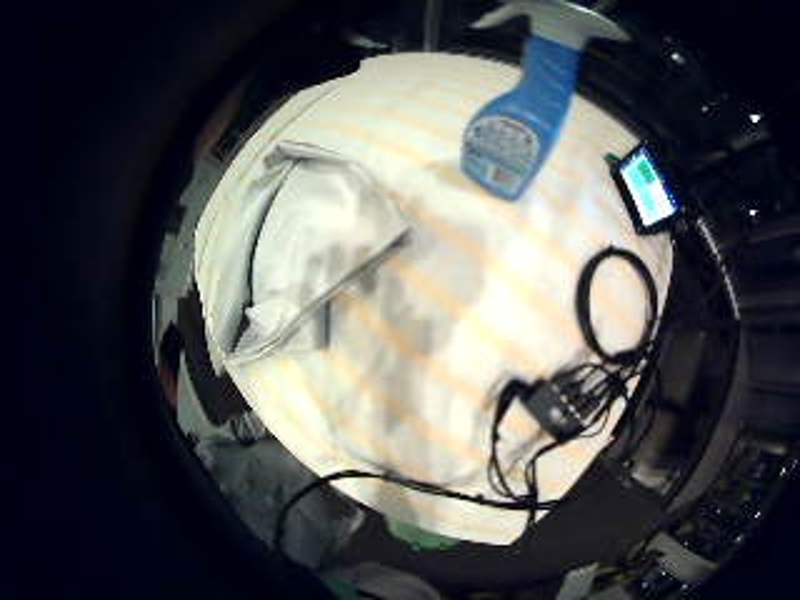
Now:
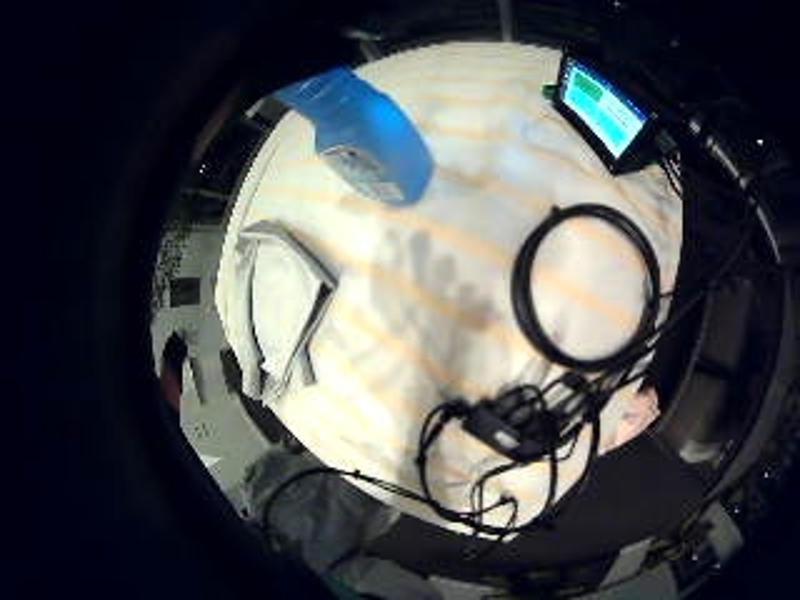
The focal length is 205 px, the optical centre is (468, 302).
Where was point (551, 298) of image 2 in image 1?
[596, 305]
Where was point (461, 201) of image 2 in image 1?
[546, 214]
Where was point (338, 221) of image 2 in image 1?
[420, 182]
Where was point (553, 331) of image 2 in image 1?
[596, 328]
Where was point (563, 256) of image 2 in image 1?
[605, 278]
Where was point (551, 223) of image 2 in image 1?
[606, 254]
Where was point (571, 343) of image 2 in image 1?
[604, 340]
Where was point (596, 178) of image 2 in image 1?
[628, 233]
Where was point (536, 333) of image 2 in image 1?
[587, 326]
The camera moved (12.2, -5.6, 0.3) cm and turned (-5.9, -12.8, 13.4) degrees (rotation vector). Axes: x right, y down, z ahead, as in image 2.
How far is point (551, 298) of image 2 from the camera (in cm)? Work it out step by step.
Same point in image 1: (596, 305)
Lens distortion: too large to triangulate
Estimated depth ≈ 17.6 cm
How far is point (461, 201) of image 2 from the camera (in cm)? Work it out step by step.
Same point in image 1: (546, 214)
Lens distortion: too large to triangulate
Estimated depth ≈ 18.9 cm
